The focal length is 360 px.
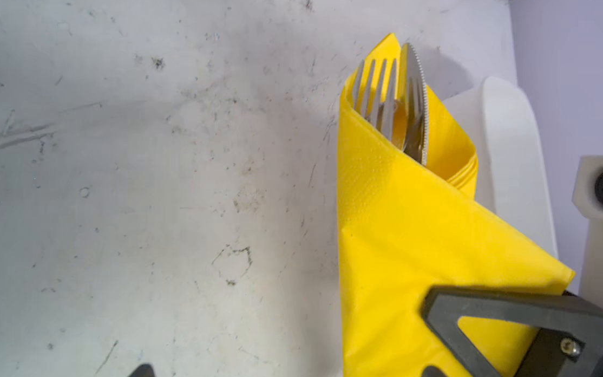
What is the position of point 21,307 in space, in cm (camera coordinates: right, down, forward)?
(-10.9, 4.3, 14.0)

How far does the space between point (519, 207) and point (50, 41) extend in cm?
46.2

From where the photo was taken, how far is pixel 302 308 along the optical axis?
0.238 metres

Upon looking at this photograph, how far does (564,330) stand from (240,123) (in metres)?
0.190

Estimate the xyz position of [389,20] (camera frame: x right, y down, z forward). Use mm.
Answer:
(85, -152, 354)

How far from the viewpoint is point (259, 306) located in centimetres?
21.5

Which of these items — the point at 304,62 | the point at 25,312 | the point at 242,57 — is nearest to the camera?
the point at 25,312

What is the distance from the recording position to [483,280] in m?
0.177

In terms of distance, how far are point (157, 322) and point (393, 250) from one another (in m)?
0.116

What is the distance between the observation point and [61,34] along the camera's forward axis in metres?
0.159

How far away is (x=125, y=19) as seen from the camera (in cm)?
17.9

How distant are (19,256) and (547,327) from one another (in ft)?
0.773

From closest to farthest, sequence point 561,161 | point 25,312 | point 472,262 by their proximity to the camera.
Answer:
point 25,312 < point 472,262 < point 561,161

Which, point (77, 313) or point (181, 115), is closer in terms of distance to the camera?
point (77, 313)

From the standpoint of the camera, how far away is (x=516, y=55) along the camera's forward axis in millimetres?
688

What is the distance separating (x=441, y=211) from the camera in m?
0.162

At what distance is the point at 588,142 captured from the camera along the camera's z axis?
0.605 meters

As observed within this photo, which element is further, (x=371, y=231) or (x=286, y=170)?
(x=286, y=170)

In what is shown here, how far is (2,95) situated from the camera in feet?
0.466

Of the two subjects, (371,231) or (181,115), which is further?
(181,115)

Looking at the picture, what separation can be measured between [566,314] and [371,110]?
122 millimetres

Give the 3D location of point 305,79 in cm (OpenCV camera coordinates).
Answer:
(0.2, -7.4, 26.5)

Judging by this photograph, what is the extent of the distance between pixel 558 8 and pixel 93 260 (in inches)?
31.06
